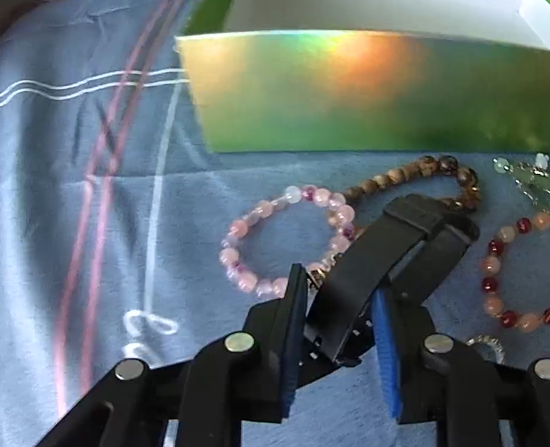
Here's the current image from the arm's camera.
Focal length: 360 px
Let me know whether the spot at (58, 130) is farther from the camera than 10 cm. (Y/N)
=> Y
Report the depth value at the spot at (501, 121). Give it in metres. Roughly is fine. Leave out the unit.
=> 0.16
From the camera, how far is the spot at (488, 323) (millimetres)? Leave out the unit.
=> 135
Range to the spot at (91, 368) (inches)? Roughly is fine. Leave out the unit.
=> 6
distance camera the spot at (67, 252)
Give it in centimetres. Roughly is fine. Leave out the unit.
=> 17
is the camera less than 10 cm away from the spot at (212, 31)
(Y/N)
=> N
